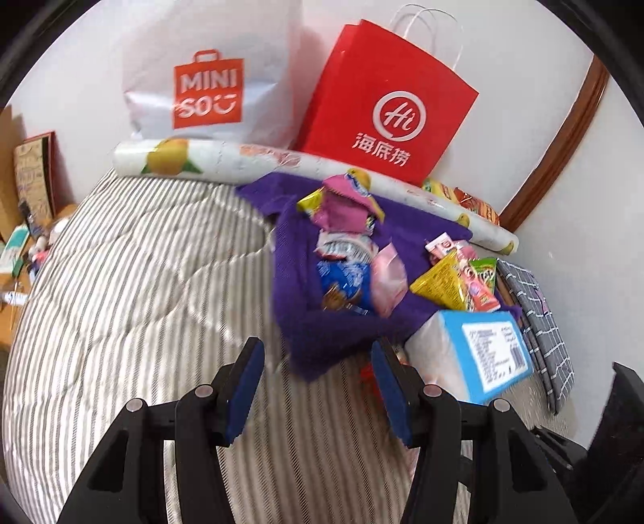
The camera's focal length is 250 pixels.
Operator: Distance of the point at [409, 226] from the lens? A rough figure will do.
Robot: 14 inches
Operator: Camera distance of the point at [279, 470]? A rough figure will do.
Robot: 5 inches
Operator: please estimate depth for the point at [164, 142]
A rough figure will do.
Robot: 9 inches
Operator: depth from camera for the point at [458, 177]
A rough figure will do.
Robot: 20 inches
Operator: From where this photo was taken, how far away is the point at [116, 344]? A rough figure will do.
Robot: 5 inches
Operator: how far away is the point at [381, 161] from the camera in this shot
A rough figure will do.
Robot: 14 inches
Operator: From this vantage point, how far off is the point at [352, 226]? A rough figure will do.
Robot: 10 inches
